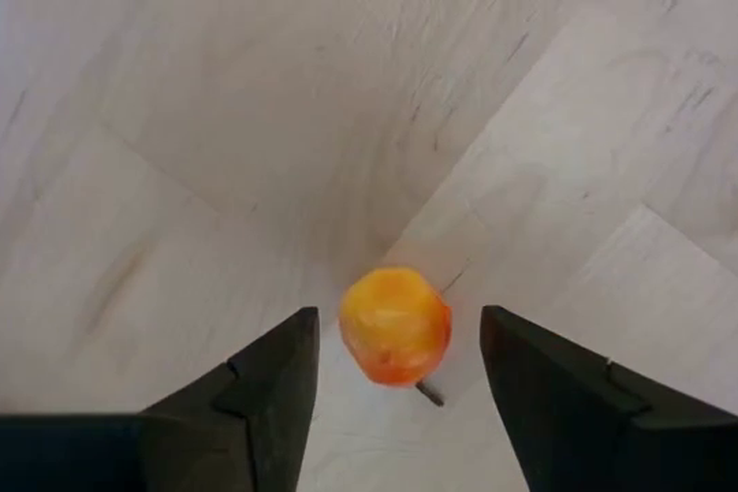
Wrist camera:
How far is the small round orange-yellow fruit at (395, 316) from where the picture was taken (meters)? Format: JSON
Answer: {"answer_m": 0.113}
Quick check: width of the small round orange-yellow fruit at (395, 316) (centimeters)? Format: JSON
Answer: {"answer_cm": 2.8}
